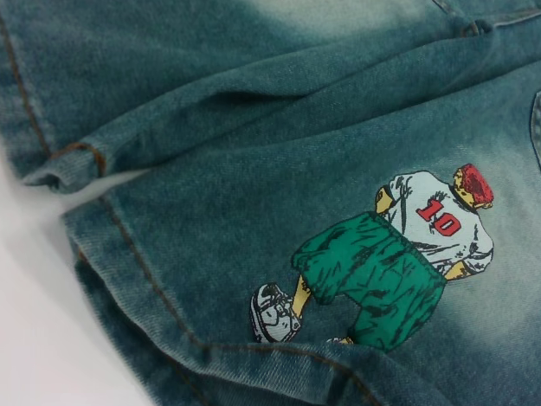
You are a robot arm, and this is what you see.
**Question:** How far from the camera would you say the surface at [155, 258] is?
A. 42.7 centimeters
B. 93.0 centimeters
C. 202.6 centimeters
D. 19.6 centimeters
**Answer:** D.

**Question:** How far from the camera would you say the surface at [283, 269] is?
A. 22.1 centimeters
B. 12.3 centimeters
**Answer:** A.

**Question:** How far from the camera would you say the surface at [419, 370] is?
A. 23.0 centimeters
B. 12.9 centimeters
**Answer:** A.

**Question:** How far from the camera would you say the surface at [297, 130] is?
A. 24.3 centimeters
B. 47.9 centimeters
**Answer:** A.

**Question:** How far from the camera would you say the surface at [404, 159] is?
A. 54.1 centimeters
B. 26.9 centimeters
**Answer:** B.

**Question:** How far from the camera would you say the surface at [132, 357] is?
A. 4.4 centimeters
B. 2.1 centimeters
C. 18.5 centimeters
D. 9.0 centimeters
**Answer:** C.

